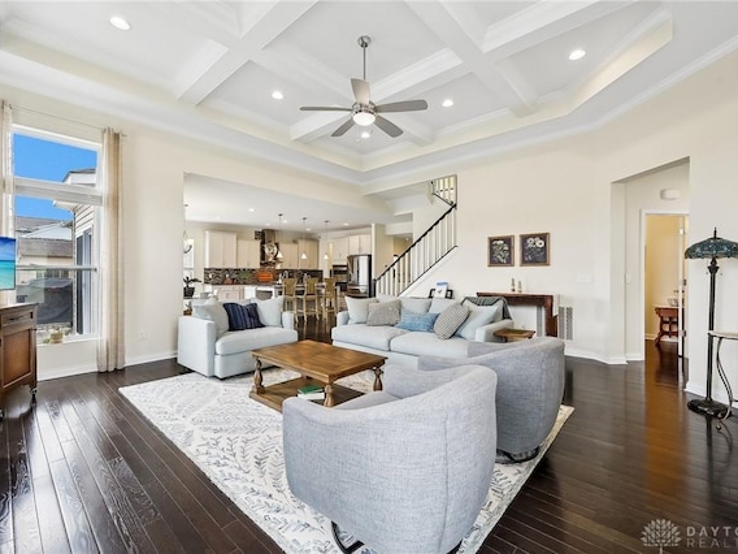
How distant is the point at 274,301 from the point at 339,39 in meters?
3.33

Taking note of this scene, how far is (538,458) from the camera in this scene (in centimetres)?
239

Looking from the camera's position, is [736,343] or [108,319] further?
[108,319]

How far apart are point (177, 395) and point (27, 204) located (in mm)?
2952

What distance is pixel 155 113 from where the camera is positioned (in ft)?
15.2

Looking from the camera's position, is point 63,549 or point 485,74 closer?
point 63,549

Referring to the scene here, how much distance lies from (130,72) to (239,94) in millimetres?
1219

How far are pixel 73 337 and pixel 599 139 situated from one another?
24.6 ft

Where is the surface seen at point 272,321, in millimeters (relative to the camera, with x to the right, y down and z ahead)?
(-1383, 639, 5001)

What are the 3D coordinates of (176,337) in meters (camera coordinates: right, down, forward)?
(-2.81, 0.88, 5.10)

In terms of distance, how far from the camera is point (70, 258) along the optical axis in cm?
445

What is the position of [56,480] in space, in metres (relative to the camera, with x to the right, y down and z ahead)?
(-1.87, 1.22, 2.10)

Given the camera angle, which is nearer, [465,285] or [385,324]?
[385,324]

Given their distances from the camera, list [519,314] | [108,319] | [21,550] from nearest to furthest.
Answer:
[21,550] < [108,319] < [519,314]

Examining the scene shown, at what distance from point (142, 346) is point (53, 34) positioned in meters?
3.61

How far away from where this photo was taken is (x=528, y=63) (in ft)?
13.3

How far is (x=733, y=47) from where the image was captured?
10.6 feet

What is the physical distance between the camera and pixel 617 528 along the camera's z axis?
1.73 m

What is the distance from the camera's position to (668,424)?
2901 mm

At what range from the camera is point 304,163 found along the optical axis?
654 centimetres

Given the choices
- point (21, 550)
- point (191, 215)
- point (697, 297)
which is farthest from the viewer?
point (191, 215)

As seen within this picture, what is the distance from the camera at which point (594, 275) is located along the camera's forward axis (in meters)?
5.07

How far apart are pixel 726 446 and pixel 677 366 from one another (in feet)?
8.88
